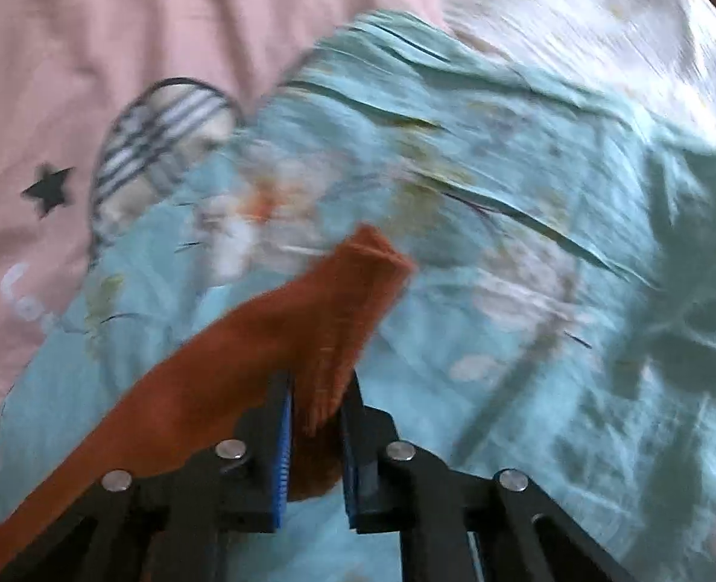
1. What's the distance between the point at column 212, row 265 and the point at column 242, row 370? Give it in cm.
10.9 cm.
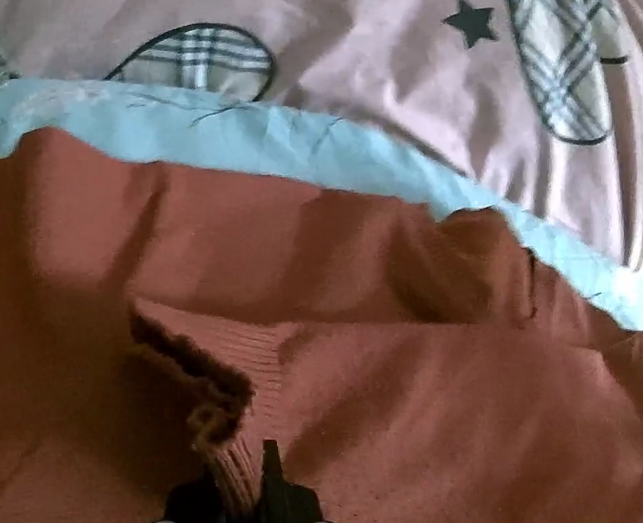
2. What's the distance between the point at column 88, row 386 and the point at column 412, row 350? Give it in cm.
14.1 cm.
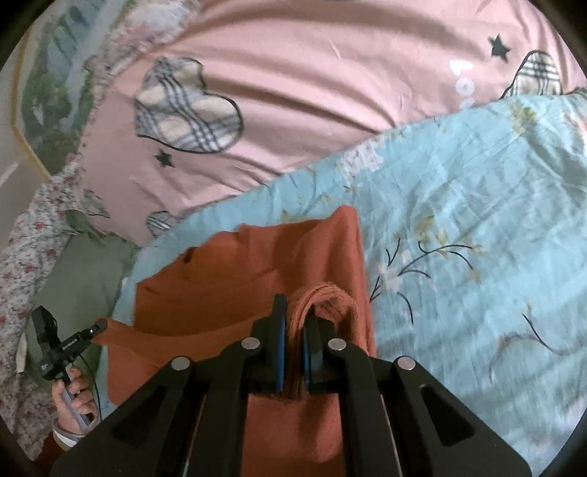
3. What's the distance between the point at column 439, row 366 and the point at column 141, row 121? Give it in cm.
48.8 cm.
